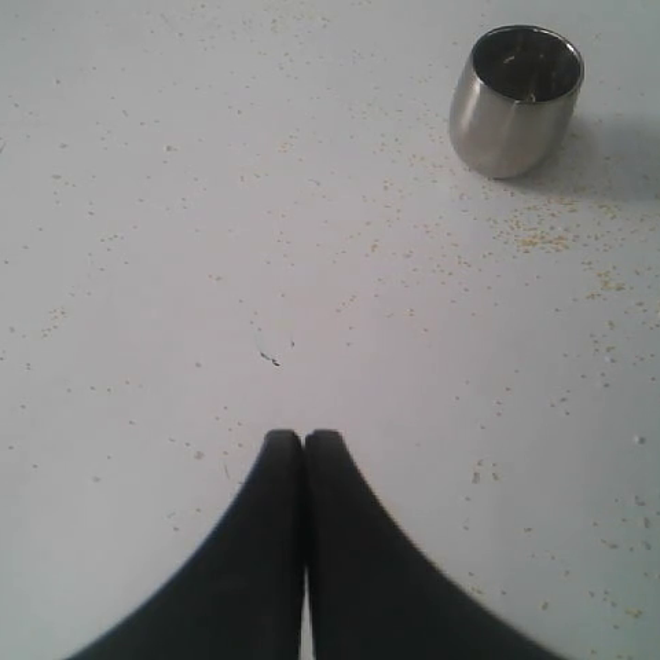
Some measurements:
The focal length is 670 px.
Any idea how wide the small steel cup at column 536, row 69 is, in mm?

69

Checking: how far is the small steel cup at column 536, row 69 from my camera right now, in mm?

436

